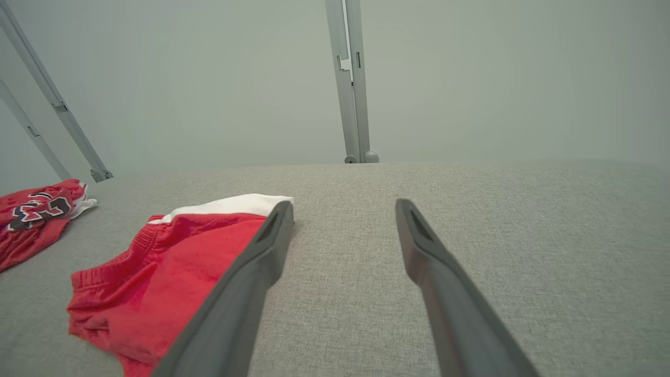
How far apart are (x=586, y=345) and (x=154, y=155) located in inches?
43.73

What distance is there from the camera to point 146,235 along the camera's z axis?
0.244m

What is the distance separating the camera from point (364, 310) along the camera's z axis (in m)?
0.198

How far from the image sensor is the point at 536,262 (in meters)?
0.213

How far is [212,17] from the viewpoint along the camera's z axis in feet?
2.039

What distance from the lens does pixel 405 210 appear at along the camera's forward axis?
0.325 ft

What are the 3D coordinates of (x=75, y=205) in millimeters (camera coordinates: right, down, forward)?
(-411, 28, 392)

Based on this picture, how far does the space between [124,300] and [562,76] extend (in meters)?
0.825

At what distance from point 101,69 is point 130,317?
3.052ft

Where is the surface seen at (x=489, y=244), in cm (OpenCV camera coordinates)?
(14.3, 5.2, 23.6)

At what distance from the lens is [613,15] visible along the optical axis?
471 mm

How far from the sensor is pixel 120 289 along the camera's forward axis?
20.5cm

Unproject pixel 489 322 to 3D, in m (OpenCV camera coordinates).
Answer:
(0.036, 0.032, 0.060)

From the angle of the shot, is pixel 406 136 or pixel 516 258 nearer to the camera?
pixel 516 258

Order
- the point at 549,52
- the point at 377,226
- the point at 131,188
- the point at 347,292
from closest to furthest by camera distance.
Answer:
1. the point at 347,292
2. the point at 377,226
3. the point at 131,188
4. the point at 549,52

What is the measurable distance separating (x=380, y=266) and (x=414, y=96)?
1.734 feet

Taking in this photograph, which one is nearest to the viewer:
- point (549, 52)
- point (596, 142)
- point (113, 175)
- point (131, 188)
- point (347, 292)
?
point (347, 292)

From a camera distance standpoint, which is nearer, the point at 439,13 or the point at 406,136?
the point at 439,13

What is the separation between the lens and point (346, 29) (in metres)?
0.590

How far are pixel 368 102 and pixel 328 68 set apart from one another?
0.130 m

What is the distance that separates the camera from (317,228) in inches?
11.24

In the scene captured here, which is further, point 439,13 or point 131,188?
point 439,13

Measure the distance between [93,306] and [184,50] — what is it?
703mm
